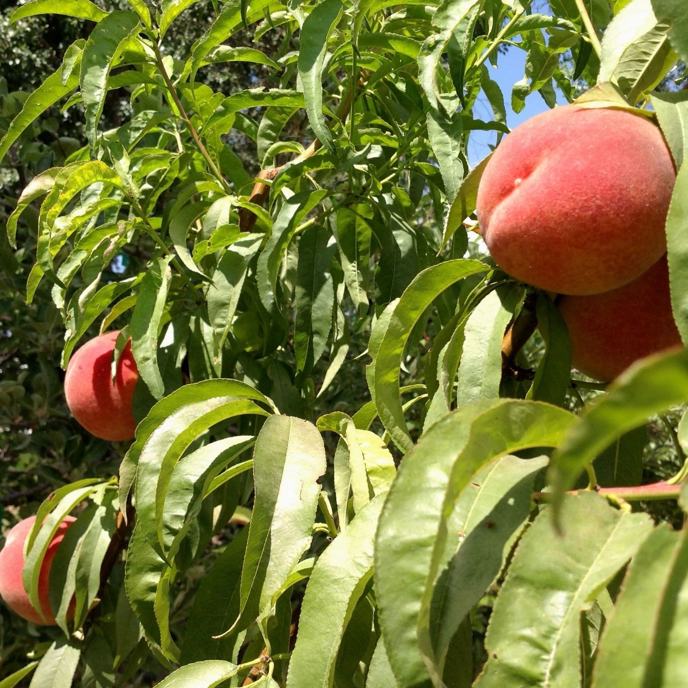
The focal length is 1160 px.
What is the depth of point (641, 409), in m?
0.321
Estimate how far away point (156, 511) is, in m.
0.532
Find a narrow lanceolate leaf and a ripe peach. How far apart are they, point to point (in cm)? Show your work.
Narrow lanceolate leaf: at (279, 508), depth ≈ 50.7 cm
Ripe peach: at (577, 199), depth ≈ 48.6 cm
Offset in the image plane ≈ 18.3 cm
Depth offset = 50.7 − 48.6 = 2.1 cm
Distance = √(offset in the image plane² + depth offset²) = √(18.3² + 2.1²) = 18.4 cm
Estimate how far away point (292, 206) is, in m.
0.687
